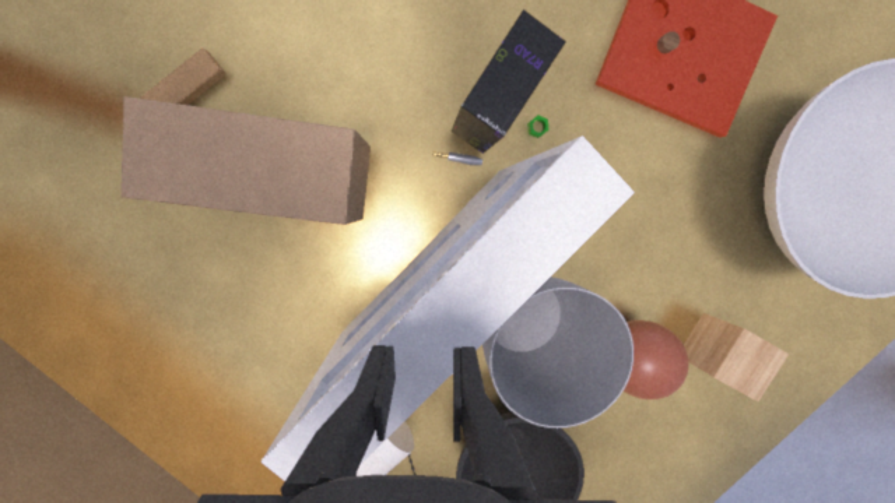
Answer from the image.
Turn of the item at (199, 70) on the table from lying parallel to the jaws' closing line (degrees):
38
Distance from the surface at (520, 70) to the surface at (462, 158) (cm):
9.8
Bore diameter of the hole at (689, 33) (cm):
1.2
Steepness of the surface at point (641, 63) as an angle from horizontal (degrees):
0
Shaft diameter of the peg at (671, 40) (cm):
1.5
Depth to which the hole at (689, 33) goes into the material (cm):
0.7
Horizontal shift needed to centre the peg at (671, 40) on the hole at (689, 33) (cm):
2.3
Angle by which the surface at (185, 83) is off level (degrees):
0
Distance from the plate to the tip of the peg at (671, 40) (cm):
0.9
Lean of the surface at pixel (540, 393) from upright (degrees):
5
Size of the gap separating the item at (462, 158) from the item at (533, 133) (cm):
4.6
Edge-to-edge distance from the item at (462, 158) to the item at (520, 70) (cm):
0.5
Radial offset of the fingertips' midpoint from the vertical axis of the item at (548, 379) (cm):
10.0
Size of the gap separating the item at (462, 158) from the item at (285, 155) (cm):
5.3
